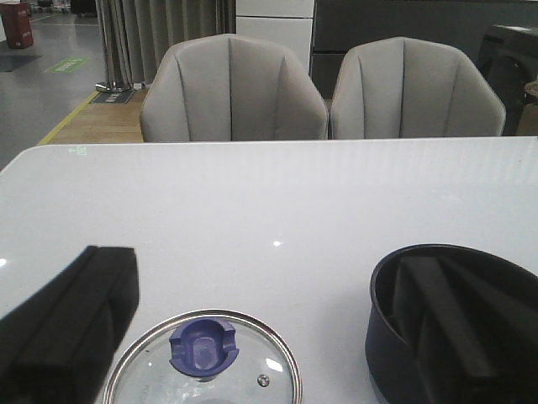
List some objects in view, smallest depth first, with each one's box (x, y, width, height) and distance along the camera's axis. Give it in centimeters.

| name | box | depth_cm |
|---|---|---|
| glass pot lid | [103, 310, 199, 94] | 34.6 |
| beige upholstered chair | [140, 35, 188, 107] | 113.8 |
| beige upholstered chair | [330, 37, 175, 102] | 119.2 |

